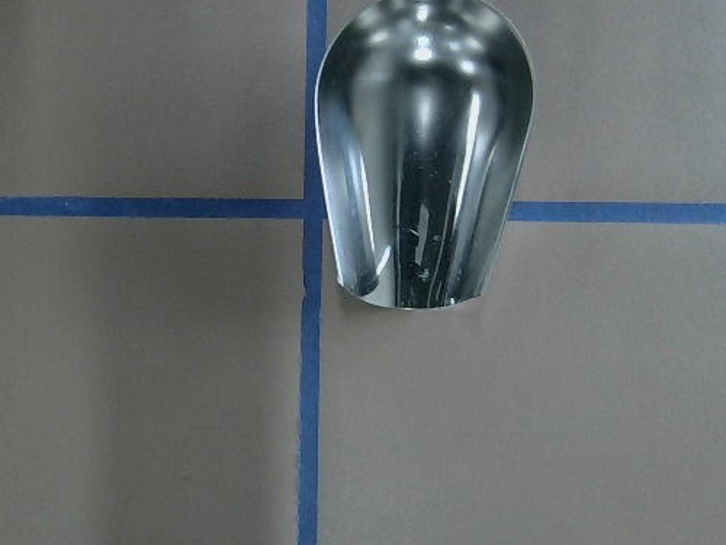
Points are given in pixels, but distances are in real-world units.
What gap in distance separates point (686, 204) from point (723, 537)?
0.545 feet

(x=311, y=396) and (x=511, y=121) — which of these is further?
(x=311, y=396)

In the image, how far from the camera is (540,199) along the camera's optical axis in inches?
13.31

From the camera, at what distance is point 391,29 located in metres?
0.29

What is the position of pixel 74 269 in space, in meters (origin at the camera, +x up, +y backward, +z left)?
(0.001, -0.340, 0.148)

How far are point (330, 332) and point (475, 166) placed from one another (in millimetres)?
110

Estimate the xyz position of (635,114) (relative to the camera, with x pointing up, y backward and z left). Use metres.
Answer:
(0.079, -0.336, -0.135)

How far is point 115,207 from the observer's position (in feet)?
1.11

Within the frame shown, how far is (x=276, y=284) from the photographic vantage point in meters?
0.34

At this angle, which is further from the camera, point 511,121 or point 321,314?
point 321,314

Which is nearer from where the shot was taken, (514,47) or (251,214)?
(514,47)

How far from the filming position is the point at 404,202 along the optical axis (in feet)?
1.02

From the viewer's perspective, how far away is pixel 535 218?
33.8 cm

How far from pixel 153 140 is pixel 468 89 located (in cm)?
16.0

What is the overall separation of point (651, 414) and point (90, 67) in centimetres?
33.3

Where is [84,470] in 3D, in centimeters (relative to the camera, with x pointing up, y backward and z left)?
(-10.2, -34.5, 14.3)

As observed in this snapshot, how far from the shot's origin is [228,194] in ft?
1.11

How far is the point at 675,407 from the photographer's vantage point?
0.34 m

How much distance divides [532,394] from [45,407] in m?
0.25

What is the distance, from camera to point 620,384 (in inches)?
13.47

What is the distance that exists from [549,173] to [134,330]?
225 mm
